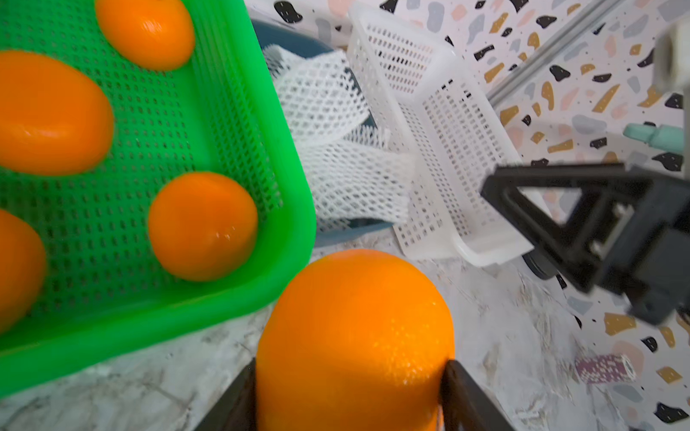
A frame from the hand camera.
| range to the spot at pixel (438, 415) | 0.084 metres |
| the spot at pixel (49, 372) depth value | 0.113 metres |
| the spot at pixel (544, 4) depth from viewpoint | 0.540 metres |
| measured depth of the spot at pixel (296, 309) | 0.082 metres |
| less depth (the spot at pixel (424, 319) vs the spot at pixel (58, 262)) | The spot at pixel (424, 319) |
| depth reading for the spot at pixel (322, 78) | 0.268 metres |
